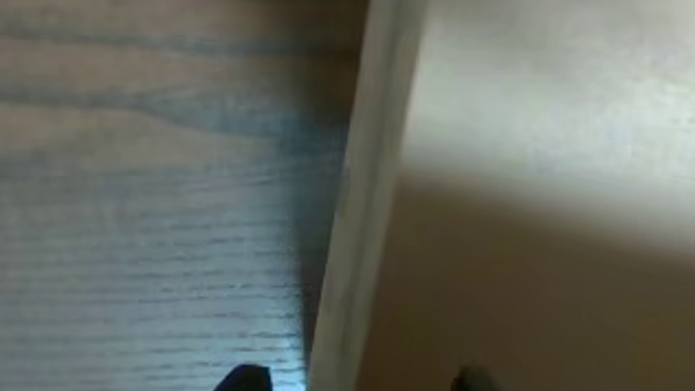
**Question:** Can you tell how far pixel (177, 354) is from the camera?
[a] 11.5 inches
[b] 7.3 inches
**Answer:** [b]

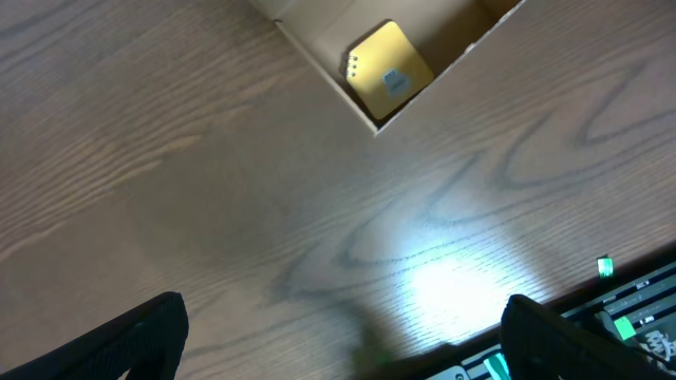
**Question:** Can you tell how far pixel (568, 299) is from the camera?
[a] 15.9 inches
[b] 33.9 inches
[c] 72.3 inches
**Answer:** [a]

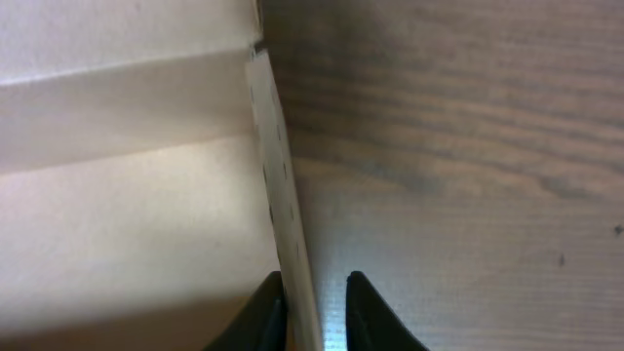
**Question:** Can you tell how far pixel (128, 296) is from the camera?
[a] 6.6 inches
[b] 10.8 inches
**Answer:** [a]

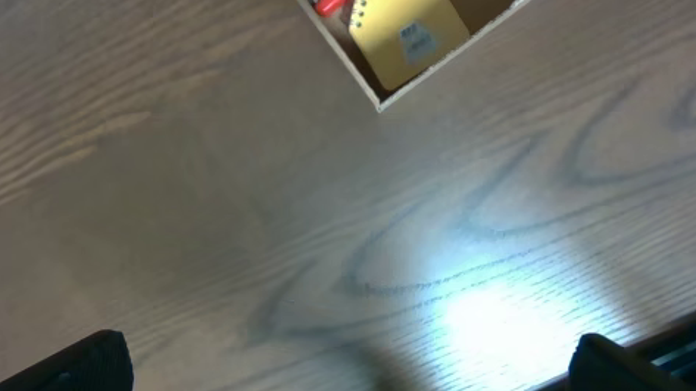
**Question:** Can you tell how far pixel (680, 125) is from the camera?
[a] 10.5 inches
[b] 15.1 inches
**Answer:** [b]

